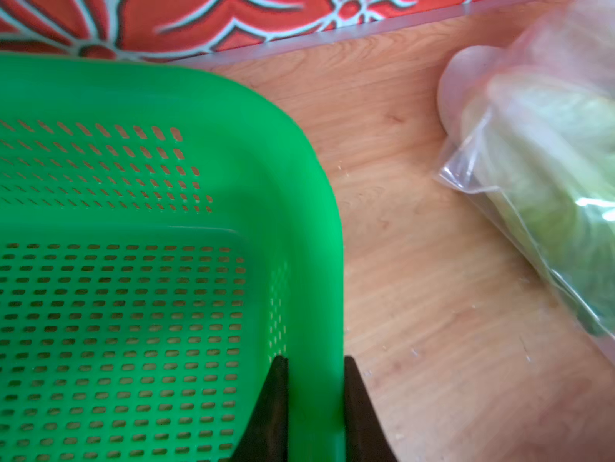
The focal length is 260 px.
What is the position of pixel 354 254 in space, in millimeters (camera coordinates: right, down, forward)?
(37, 17, 196)

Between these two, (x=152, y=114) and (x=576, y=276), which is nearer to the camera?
(x=152, y=114)

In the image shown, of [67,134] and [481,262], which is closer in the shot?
[67,134]

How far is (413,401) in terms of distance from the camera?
6.92 inches

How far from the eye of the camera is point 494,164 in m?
0.159

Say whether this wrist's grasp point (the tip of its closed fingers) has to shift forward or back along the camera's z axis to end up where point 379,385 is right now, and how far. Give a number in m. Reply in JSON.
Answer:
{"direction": "forward", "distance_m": 0.080}

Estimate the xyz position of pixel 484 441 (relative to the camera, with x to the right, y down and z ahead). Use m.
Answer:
(0.121, 0.133, 0.173)

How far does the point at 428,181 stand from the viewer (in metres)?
0.216

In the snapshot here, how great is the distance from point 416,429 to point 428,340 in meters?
0.053

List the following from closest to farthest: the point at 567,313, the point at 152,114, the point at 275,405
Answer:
the point at 275,405 → the point at 152,114 → the point at 567,313

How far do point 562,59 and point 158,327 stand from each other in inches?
11.79

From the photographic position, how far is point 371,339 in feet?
0.601

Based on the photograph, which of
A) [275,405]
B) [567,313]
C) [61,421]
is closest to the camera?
[275,405]

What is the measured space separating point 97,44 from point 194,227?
16.9cm

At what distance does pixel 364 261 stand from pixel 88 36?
266 millimetres

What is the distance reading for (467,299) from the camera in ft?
0.639

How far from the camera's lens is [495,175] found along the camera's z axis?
0.162 meters

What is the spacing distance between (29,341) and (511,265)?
0.327 metres

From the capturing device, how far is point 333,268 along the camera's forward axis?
0.085 meters

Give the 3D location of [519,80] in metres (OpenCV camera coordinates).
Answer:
(0.130, -0.086, 0.149)

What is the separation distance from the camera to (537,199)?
5.90 inches

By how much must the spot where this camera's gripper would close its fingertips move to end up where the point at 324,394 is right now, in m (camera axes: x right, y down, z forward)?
(0.001, -0.003, -0.019)

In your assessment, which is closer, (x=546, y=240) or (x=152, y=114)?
(x=152, y=114)

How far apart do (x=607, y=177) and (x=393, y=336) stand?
14.8cm

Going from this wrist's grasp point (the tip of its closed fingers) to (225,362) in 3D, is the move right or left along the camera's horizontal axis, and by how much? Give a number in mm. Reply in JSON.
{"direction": "left", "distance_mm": 53}

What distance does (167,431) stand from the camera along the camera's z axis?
14.9 centimetres

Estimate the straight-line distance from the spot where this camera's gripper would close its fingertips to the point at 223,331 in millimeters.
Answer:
87
